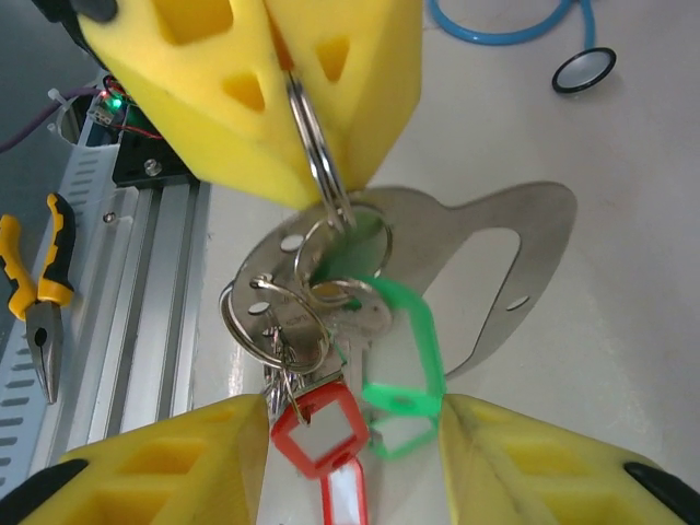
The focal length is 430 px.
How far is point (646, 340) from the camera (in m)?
0.241
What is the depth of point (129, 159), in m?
0.344
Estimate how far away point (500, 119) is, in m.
0.337
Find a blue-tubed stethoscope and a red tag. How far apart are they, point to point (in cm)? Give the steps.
Blue-tubed stethoscope: pixel (586, 68), depth ≈ 33.4 cm
Red tag: pixel (343, 494), depth ≈ 20.5 cm
Gap across the image ≈ 32.5 cm
Depth gap = 33.4 - 20.5 = 12.9 cm
Total distance = √(gap across the image² + depth gap²) = √(32.5² + 12.9²) = 35.0 cm
